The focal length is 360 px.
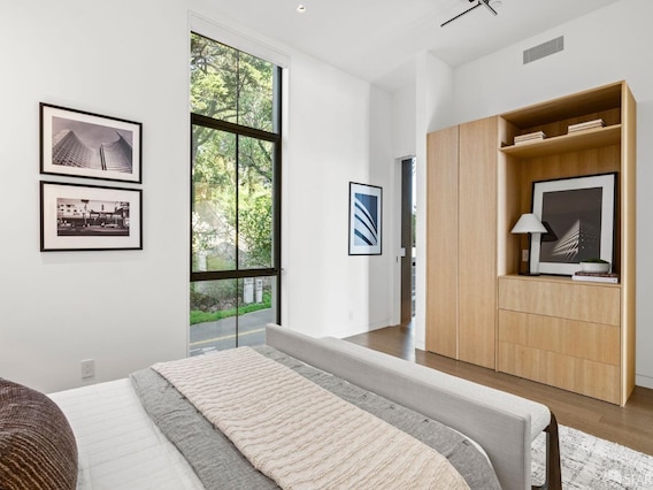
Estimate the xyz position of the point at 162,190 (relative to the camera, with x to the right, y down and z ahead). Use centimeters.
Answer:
(-132, -44, 283)

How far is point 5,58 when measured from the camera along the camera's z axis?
2.18 metres

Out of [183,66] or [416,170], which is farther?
[416,170]

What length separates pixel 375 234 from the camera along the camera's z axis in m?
4.79

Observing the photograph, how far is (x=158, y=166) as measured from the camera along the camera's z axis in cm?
281

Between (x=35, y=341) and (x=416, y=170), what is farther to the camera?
(x=416, y=170)

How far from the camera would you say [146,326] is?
275 centimetres

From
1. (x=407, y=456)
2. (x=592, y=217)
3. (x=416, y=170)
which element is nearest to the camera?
(x=407, y=456)

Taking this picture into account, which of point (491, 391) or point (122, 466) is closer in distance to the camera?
point (122, 466)

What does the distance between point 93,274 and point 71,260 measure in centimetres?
17

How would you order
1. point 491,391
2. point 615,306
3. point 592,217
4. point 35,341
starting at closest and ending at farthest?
point 491,391, point 35,341, point 615,306, point 592,217

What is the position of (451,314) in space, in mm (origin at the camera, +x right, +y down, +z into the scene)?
(1264, 709, 3696)

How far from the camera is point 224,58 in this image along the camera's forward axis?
134 inches

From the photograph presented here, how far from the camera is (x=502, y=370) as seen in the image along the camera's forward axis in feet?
10.8

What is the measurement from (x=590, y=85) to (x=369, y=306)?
3217 millimetres

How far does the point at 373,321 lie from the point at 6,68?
4.27m

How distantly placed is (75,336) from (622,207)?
406 cm

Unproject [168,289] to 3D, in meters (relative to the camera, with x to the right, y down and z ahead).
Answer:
(-1.30, 0.36, 2.87)

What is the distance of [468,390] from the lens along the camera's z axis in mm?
1485

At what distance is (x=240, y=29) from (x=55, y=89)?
68.3 inches

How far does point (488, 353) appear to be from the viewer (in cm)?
341

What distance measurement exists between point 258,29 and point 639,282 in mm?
4057

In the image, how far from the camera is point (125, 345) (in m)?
2.64
